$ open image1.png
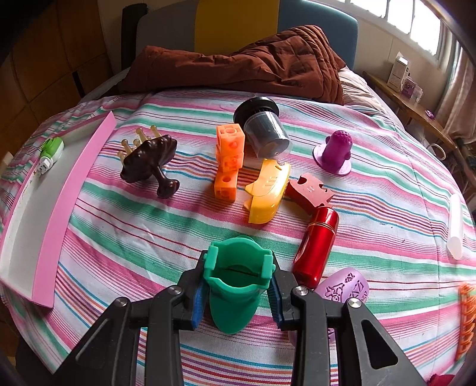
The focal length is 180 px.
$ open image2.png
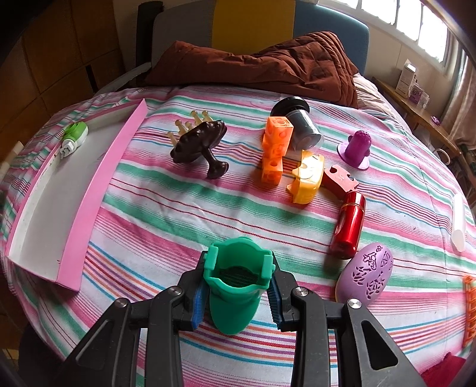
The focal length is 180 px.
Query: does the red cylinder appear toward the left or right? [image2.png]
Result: Right
